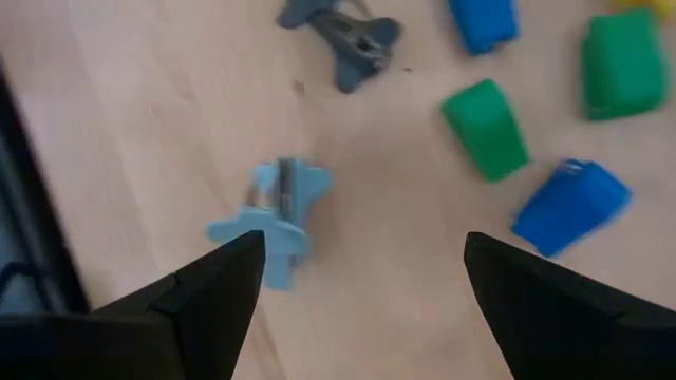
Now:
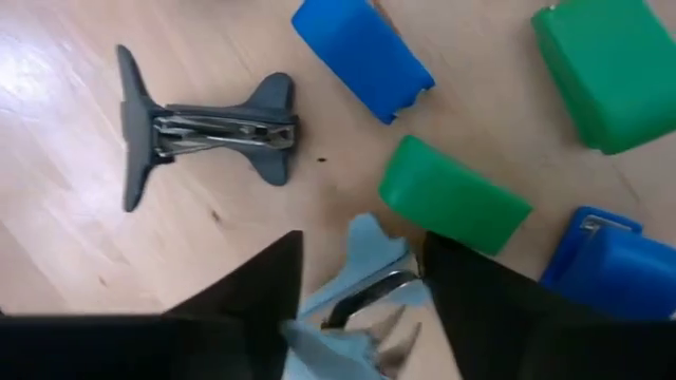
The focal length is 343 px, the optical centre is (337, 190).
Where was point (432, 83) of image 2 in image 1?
[513, 34]
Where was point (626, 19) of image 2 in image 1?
[645, 37]
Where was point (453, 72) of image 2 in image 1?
[523, 42]
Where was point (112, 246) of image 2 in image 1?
[184, 82]
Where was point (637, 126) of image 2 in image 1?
[630, 101]
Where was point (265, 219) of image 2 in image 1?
[342, 100]
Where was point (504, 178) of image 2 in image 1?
[529, 126]
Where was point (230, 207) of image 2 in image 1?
[316, 82]
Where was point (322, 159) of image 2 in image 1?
[408, 69]
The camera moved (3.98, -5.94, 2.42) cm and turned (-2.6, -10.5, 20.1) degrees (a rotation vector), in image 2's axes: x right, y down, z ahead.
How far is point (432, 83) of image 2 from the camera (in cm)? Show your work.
In image 1: (513, 34)
Lens distortion: small
Corrected for the turn = (513, 34) rotated by (2.6, 10.5, -20.1) degrees = (527, -73)
Shift in y = -73 - 83 = -156 px
Pixels from centre = -73 - 190 = -263 px
Depth = (focal length × move down - pixels from centre × move ahead) / shift = (343 × (-5.94) - (-263) × 2.42) / (-156) = (-2037.42 - (-636.46)) / (-156) = -1400.96 / (-156) = 9.0 cm
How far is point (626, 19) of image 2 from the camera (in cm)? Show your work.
In image 1: (645, 37)
Lens distortion: small
Corrected for the turn = (645, 37) rotated by (2.6, 10.5, -20.1) degrees = (695, -148)
Shift in y = -148 - 19 = -167 px
Pixels from centre = -148 - 190 = -338 px
Depth = (focal length × move down - pixels from centre × move ahead) / shift = (343 × (-5.94) - (-338) × 2.42) / (-167) = (-2037.42 - (-817.96)) / (-167) = -1219.46 / (-167) = 7.3 cm
